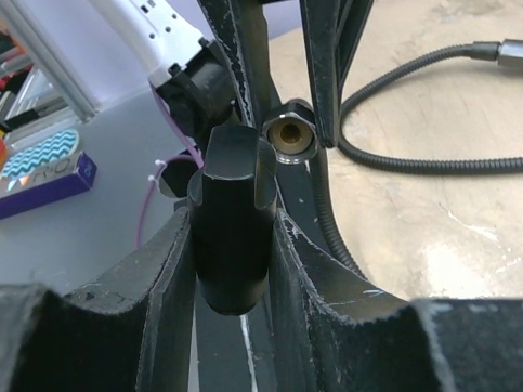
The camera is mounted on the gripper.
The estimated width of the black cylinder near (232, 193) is 0.9in.
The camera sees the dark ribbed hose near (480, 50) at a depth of 18.4in.
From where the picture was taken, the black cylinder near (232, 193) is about 4.2in away.
